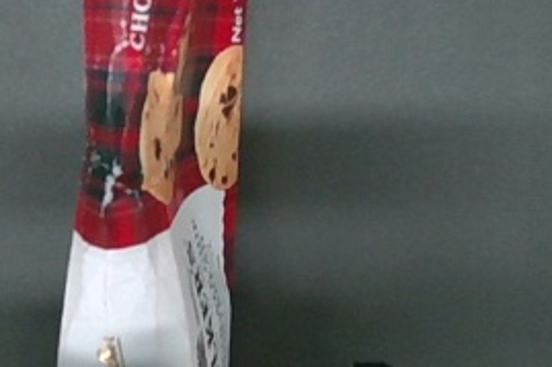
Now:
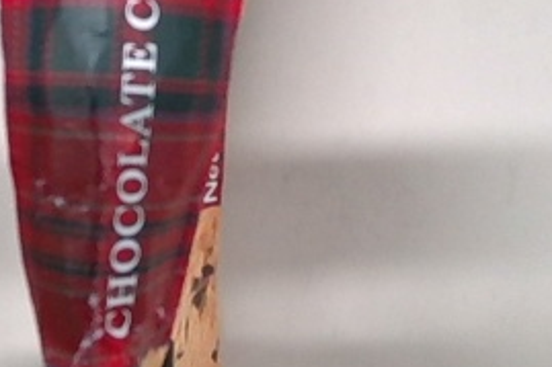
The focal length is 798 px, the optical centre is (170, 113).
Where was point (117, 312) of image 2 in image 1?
moved
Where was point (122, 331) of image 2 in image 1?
moved
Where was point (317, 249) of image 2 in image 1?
out of view
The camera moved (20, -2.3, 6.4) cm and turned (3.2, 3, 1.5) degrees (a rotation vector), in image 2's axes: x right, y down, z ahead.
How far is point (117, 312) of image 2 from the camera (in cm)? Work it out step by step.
Same point in image 1: it moved, so can't triangulate
Estimated depth ≈ 10.2 cm
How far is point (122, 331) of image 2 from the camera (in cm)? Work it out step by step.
Same point in image 1: it moved, so can't triangulate
Estimated depth ≈ 10.3 cm
